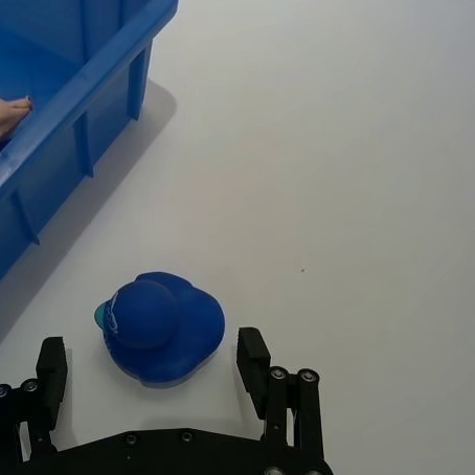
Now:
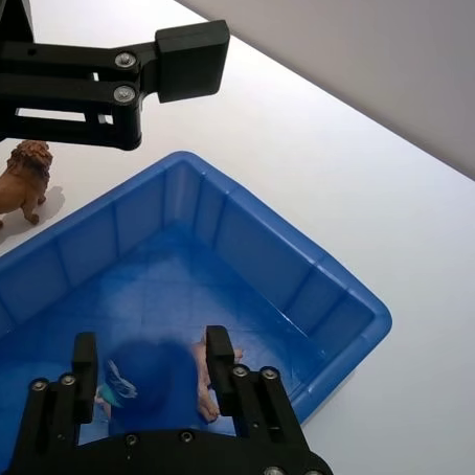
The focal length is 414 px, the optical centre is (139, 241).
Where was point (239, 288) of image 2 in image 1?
[27, 51]
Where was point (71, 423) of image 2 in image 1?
on the gripper
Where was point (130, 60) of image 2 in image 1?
moved
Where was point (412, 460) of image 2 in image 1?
[241, 175]
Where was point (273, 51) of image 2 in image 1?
out of view
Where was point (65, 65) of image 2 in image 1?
moved
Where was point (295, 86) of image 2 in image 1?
out of view
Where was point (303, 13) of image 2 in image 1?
out of view
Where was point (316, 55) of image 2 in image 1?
out of view
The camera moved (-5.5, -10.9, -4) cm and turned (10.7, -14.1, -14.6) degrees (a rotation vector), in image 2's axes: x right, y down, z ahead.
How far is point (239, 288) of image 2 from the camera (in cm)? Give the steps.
Match in image 1: (27, 51)
Lens distortion: small
Without the rotation = (27, 51) rotated by (-10.7, 14.1, 14.6) degrees = (172, 133)
Parallax in y = 133 − 288 = -155 px
Pixels from centre = 133 − 241 = -108 px
Depth = (focal length × move down − pixels from centre × move ahead) ÷ parallax = (414 × (-10.9) − (-108) × (-4)) ÷ (-155) = (-4512.6 − 432) ÷ (-155) = -4944.6 ÷ (-155) = 31.9 cm
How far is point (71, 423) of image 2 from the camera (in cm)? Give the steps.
Match in image 1: it moves with the camera, so can't triangulate
Depth ≈ 11.1 cm
